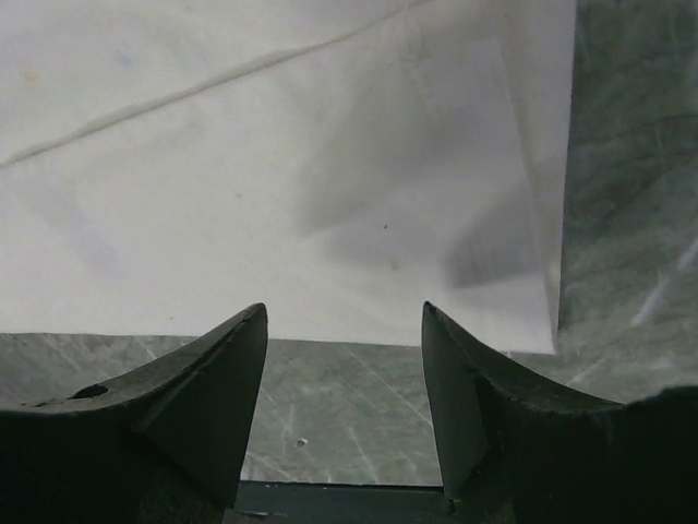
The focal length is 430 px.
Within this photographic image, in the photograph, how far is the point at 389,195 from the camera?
0.145 m

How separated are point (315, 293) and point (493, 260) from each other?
79 millimetres

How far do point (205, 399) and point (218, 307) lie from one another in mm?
140

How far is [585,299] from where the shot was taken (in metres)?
0.153

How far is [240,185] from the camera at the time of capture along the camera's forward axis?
16.1 cm

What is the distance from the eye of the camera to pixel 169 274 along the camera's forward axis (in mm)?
215

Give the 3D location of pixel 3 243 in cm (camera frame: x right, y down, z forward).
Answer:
(-20.0, -0.9, 24.0)

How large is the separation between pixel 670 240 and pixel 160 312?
239 millimetres

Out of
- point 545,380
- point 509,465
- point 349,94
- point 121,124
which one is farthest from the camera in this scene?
point 121,124

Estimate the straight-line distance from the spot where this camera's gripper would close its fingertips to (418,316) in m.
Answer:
0.047

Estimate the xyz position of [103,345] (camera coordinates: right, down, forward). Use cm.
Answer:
(-17.9, 6.0, 29.9)

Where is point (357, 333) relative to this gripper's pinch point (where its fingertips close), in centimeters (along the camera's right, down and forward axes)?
(0.5, 1.6, 5.6)

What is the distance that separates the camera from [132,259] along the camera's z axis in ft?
0.705

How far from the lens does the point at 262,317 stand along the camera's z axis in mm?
141

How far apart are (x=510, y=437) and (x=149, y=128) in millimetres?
153

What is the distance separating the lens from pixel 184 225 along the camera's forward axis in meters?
0.186

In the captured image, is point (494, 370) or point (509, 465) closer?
point (509, 465)

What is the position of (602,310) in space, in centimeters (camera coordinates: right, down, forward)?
(8.9, 1.8, 15.4)

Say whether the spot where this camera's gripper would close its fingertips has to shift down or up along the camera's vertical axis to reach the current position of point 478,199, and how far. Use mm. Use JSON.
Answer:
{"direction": "up", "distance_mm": 38}

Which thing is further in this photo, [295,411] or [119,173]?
[295,411]

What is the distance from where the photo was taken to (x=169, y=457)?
73mm

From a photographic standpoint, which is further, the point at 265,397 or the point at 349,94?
the point at 265,397

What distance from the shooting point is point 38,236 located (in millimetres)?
225

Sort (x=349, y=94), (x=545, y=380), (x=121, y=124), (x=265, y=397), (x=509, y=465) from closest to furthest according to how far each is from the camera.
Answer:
(x=509, y=465), (x=545, y=380), (x=349, y=94), (x=121, y=124), (x=265, y=397)

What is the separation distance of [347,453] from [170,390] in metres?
0.266

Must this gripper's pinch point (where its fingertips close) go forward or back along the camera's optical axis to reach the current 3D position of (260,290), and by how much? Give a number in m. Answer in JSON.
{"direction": "forward", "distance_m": 0.053}

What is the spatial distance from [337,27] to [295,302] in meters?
0.123
